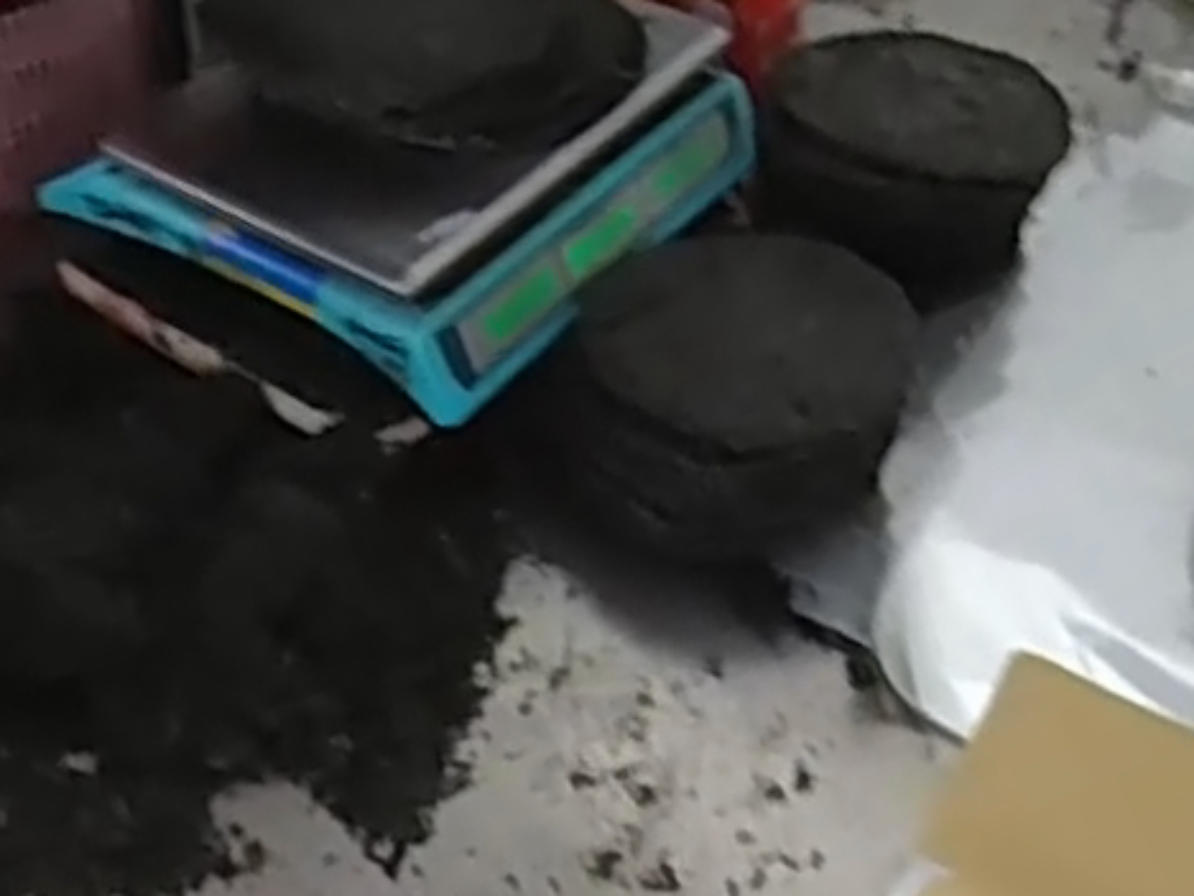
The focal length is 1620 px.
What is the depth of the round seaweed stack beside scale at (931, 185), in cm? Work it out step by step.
Endpoints: (758, 146), (1070, 146)
Actual size ≈ 22.4 cm
Apparent size = 1070 - 758 = 312 px
Depth = focal length * actual size / apparent size = 1620 * 22.4 / 312 = 116.3 cm
